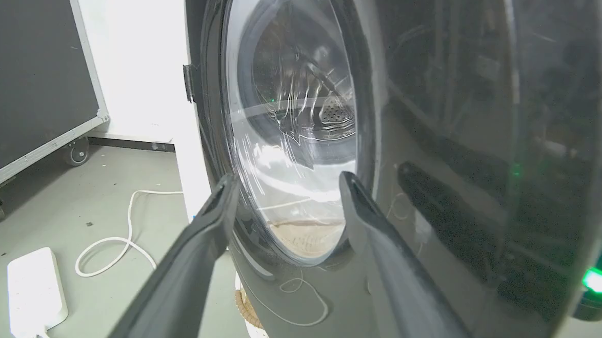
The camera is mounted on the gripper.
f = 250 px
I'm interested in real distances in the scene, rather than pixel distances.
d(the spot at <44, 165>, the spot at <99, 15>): 67 centimeters
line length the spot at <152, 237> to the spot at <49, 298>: 25 centimeters
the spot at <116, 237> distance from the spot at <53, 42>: 71 centimeters
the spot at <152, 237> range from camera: 72 centimeters
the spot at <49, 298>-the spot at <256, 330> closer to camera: The spot at <256, 330>
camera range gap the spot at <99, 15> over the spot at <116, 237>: 17 centimeters
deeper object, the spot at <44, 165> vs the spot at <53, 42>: The spot at <44, 165>
